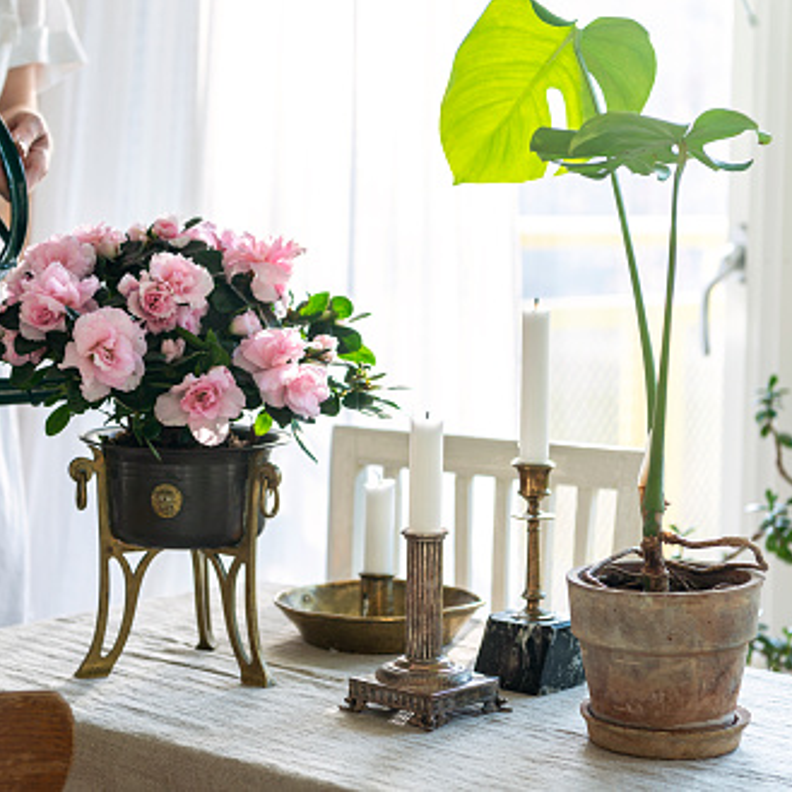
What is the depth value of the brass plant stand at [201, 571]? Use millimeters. 1850 mm
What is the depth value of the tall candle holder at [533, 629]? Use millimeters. 1705 mm
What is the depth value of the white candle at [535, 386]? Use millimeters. 1690 mm
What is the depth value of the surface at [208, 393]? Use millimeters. 1615 mm
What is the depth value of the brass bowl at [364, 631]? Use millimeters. 1801 mm
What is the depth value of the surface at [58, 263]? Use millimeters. 1660 mm
